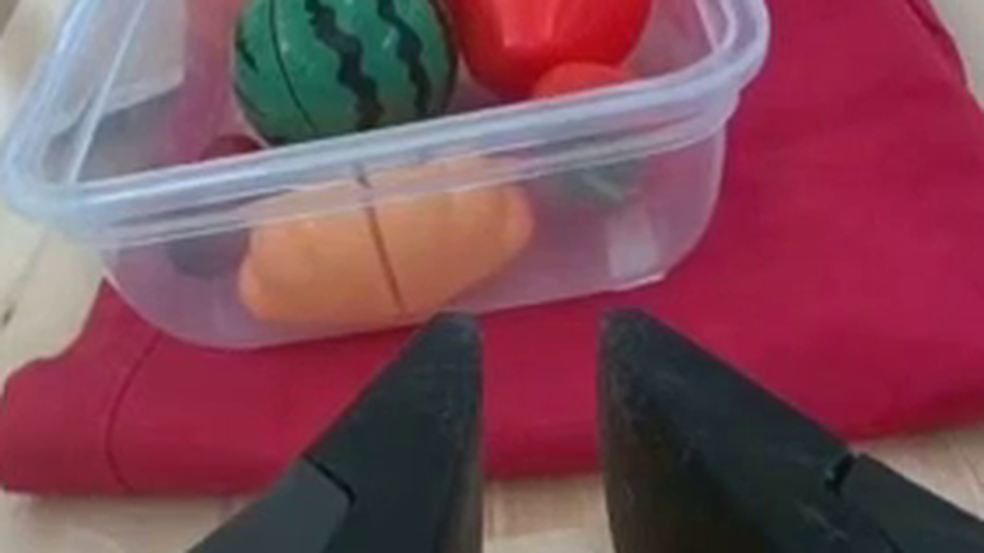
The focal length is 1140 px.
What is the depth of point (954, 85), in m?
0.291
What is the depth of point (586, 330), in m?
0.257
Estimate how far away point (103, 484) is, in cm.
25.3
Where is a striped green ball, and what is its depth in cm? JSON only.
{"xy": [341, 47], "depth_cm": 29.2}
